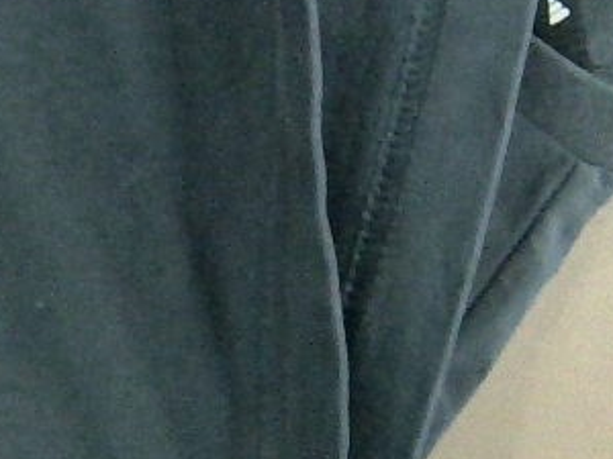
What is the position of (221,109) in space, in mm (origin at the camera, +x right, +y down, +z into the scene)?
(-17, -25, 191)

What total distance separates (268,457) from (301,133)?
2.53 inches

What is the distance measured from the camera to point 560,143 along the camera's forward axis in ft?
0.724

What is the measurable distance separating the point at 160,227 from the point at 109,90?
29 millimetres

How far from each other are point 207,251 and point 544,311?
3.27 inches

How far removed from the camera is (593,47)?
22.5 centimetres

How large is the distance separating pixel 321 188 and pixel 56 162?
5.3 centimetres

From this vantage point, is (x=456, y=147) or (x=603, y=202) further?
(x=603, y=202)

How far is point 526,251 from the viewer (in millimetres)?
217

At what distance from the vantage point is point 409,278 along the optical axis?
0.192m

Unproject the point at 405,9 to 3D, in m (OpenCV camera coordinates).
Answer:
(0.020, -0.046, 0.196)

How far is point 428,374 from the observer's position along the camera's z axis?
0.191m

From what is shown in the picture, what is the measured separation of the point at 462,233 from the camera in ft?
0.643

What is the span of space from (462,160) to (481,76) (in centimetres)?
1.8

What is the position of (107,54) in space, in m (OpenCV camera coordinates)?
(-0.040, -0.035, 0.186)

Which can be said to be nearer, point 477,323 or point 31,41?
point 31,41

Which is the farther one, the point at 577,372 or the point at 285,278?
the point at 577,372

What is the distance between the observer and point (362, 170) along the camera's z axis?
193 millimetres

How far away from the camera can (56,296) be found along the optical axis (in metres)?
0.182

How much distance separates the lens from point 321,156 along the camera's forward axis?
190mm

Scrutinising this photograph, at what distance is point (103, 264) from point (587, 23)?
125 millimetres
